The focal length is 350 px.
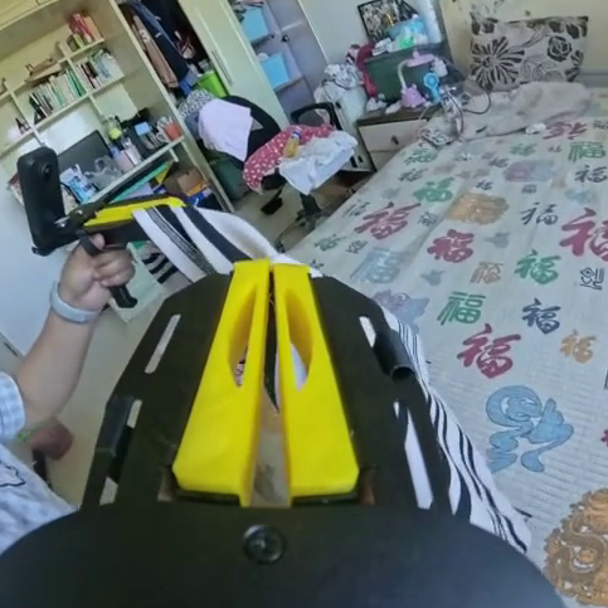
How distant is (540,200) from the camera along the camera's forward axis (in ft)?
3.191

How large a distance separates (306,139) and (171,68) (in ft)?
4.523

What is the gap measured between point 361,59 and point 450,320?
2197 millimetres

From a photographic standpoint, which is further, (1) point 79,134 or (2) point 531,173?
(1) point 79,134

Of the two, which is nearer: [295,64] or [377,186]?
[377,186]

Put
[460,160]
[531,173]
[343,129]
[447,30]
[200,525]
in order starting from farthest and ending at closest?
[343,129] → [447,30] → [460,160] → [531,173] → [200,525]

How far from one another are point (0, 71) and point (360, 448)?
142.14 inches

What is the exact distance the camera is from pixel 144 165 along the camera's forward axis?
7.876ft

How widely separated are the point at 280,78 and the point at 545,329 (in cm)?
331.0

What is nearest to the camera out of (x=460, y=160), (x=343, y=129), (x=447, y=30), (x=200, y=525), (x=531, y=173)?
(x=200, y=525)

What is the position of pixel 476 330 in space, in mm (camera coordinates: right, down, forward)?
(396, 65, 762)

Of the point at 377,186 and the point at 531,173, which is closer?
the point at 531,173

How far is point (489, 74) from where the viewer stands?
5.162 ft

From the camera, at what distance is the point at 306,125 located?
2194 millimetres

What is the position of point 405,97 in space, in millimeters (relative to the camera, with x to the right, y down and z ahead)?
(699, -1336, 2033)

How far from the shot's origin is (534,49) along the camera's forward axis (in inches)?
52.75

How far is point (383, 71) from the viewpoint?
6.758 ft

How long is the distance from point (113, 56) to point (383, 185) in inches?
103.94

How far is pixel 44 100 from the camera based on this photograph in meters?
2.097

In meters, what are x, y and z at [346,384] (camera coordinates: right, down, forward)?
(0.010, 0.018, 0.079)

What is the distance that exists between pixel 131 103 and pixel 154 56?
616 mm

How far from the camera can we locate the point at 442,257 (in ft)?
3.266

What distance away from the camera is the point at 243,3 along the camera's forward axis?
8.078ft
